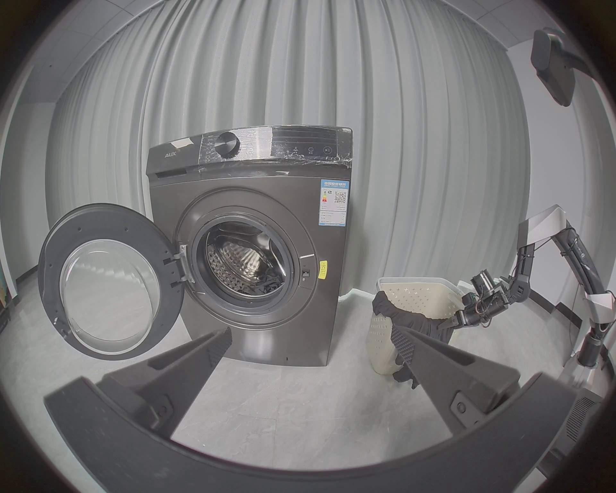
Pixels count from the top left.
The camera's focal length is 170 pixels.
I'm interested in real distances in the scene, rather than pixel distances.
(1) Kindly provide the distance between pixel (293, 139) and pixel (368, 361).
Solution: 87.5 cm
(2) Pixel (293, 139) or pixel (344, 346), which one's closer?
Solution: pixel (293, 139)
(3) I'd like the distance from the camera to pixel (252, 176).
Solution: 36.9 cm
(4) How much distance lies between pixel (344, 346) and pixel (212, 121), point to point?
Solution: 139.7 cm
